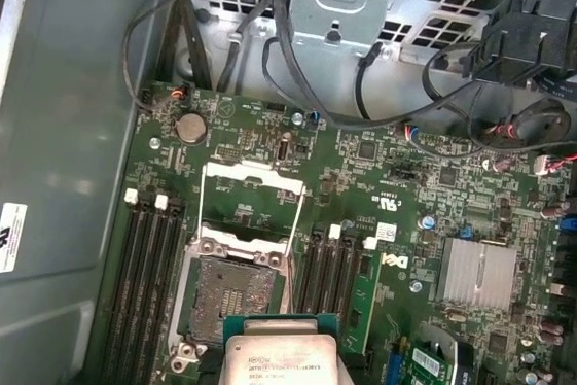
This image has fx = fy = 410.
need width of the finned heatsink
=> about 1.8 in
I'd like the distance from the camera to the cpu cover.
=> about 11.1 in
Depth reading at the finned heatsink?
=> about 10.5 in
